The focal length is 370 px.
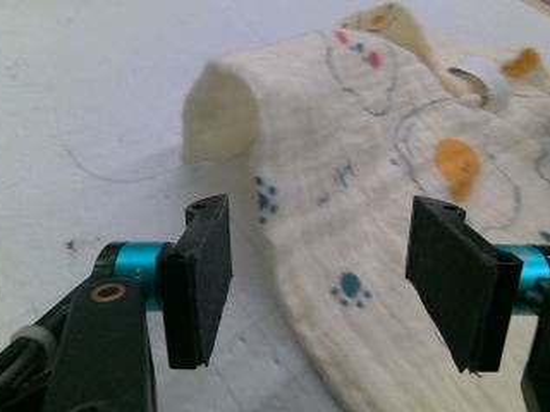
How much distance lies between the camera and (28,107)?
185 mm

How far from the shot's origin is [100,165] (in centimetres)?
17.1

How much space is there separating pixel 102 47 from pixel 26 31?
0.141 feet

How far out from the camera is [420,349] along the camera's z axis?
0.471 feet

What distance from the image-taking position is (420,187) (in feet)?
0.616

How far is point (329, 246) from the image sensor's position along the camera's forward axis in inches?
6.48

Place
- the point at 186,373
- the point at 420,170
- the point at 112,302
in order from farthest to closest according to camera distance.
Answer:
the point at 420,170 > the point at 186,373 > the point at 112,302

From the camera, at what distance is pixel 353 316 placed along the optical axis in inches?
5.80

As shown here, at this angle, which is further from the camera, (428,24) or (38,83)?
(428,24)

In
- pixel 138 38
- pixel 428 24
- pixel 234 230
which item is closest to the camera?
pixel 234 230

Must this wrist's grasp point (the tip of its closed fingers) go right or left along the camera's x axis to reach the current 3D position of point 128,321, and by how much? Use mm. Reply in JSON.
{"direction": "left", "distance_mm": 36}

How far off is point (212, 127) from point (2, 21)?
6.25 inches

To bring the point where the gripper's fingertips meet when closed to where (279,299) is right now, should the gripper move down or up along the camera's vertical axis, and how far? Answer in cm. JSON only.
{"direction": "down", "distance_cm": 2.9}

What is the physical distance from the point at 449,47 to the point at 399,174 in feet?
0.548

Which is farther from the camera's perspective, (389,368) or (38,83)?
(38,83)

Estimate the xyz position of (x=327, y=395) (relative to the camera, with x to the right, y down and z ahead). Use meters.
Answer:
(0.018, 0.066, 0.129)

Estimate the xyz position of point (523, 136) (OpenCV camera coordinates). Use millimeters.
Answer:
(165, -46, 242)

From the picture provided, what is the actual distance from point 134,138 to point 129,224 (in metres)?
0.051

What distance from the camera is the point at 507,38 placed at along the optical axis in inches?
13.12

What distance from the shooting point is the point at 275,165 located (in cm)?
15.3

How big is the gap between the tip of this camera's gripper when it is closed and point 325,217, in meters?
0.052

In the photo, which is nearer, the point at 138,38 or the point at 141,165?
the point at 141,165

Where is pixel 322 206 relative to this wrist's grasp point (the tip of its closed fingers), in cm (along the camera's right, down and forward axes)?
(0.9, -0.7, 5.1)

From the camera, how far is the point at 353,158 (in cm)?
17.5

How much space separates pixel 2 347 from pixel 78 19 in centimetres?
20.2

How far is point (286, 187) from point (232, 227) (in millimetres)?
29

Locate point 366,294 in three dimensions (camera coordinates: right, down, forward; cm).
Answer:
(3.8, 3.7, 15.4)
